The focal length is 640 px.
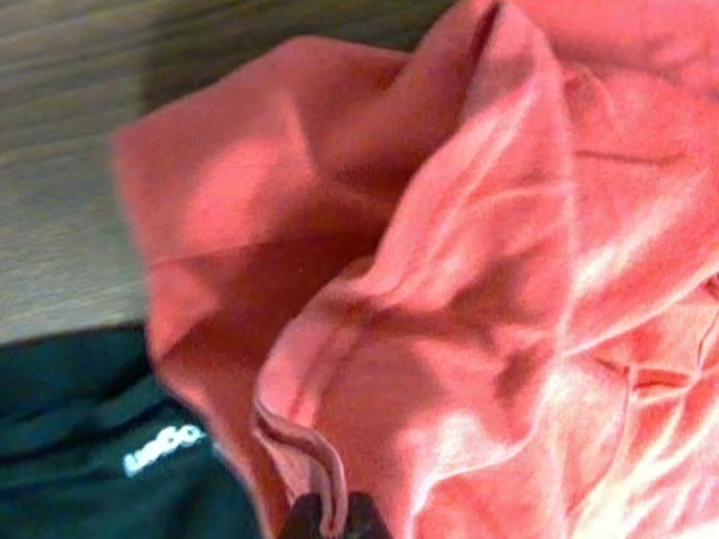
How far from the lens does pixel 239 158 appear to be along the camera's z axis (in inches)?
6.82

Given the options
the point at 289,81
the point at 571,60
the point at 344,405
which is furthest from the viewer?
the point at 571,60

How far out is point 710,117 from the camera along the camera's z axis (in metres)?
0.184

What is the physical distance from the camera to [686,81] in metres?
0.202

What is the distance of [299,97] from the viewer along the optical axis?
0.175m

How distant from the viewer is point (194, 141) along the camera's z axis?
17.6 centimetres

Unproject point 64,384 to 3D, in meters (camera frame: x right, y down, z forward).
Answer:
(-0.099, 0.039, 0.211)

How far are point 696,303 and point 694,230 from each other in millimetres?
38

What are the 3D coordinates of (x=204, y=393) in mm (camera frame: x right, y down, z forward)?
(-45, 36, 183)

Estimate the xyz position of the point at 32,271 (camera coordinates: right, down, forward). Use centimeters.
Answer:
(-10.5, 0.1, 20.2)

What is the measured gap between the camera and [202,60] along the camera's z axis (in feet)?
0.621

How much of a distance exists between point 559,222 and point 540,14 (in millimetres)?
70

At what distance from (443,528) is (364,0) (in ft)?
0.517

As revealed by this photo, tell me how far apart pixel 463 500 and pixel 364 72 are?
12.8 cm

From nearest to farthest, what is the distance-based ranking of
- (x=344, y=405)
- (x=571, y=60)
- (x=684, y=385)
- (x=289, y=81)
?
(x=344, y=405) < (x=289, y=81) < (x=571, y=60) < (x=684, y=385)

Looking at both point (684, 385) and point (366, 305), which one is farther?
point (684, 385)

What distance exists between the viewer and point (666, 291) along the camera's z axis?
185 mm

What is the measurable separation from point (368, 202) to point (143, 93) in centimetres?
7.5

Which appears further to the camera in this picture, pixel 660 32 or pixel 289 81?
pixel 660 32

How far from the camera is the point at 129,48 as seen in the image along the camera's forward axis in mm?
185

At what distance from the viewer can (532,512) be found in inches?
7.58

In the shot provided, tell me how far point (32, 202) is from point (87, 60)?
0.047 metres

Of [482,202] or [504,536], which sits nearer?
[482,202]
